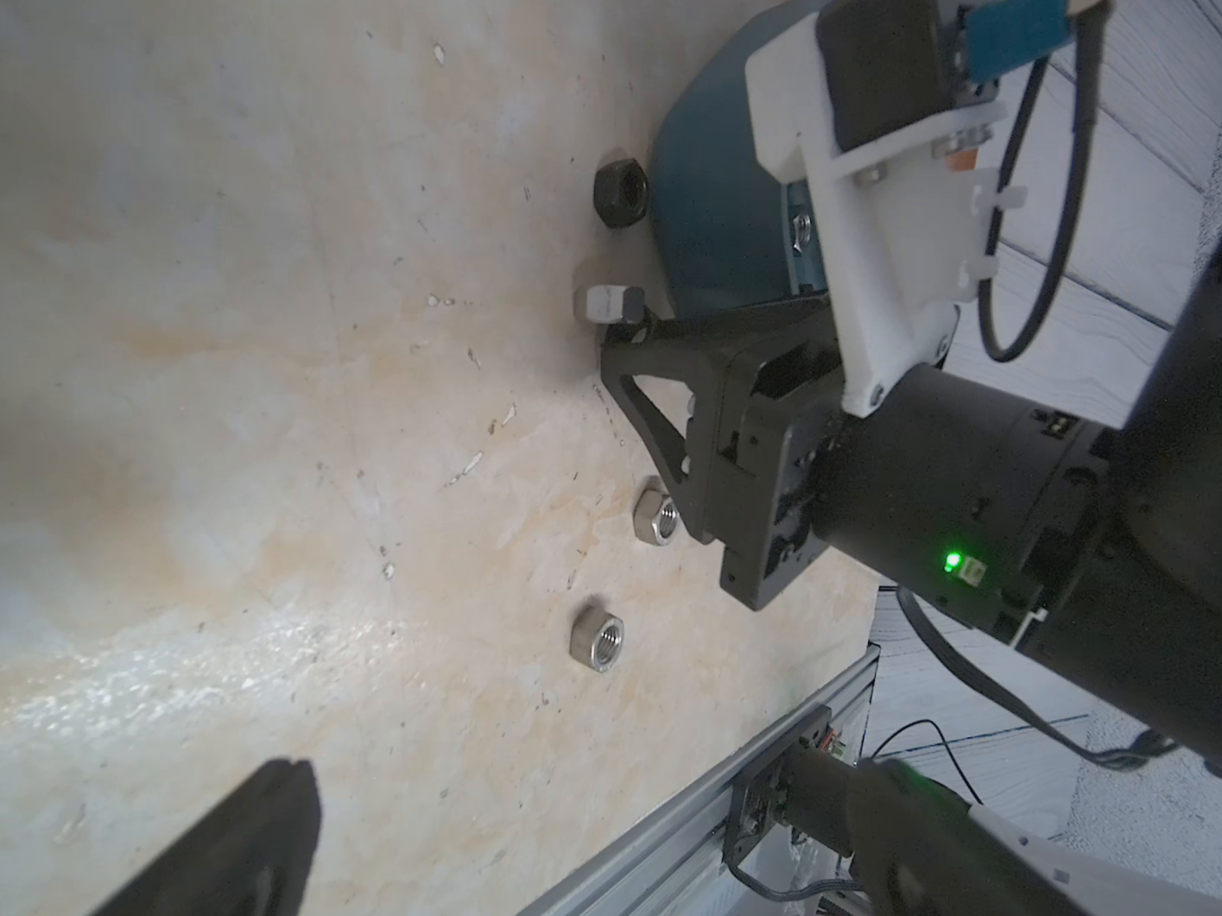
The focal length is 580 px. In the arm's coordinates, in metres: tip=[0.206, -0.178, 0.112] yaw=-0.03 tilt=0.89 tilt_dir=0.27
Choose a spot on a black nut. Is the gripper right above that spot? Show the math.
Black nut: pixel (618, 184)
Spot straight below the gripper: (290, 585)
Offset right in the image: about 0.130 m
Offset up in the image: about 0.109 m
Image right, in the arm's axes = (cos(yaw), sin(yaw)) = (cos(-0.03), sin(-0.03)) = (1.000, -0.030)
Image up, in the arm's axes = (-sin(yaw), cos(yaw)) = (0.030, 1.000)
Move = offset right * image right + offset up * image up = 0.130 * (1.000, -0.030) + 0.109 * (0.030, 1.000) = (0.133, 0.105) m
New position = tip + move = (0.206, -0.178) + (0.133, 0.105) = (0.339, -0.073) m
Distance to move = sqrt(0.133^2 + 0.105^2) = 0.169 m
Lined up (within 0.02 m)? 0.169 >= 0.02, so no
